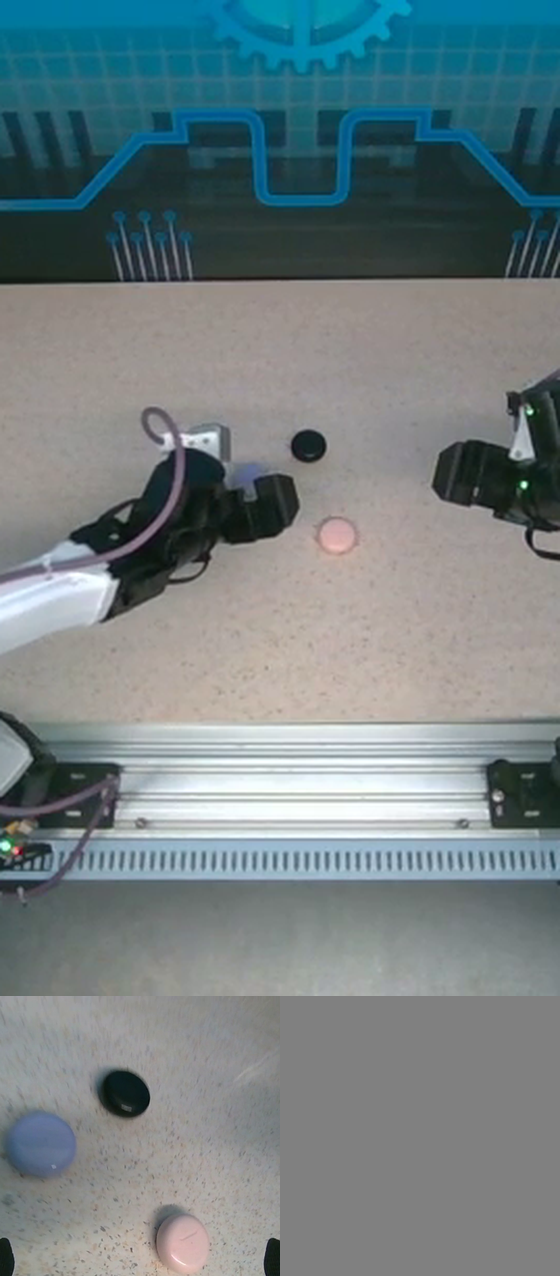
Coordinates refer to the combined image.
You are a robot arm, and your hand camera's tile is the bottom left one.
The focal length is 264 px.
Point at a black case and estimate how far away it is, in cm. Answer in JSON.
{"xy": [126, 1094], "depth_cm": 23.9}
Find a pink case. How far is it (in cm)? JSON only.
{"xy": [182, 1243], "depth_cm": 21.5}
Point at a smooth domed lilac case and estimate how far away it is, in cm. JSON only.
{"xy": [41, 1144], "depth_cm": 18.6}
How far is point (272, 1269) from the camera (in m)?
0.090
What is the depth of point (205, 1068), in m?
0.339
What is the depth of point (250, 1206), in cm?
29.4
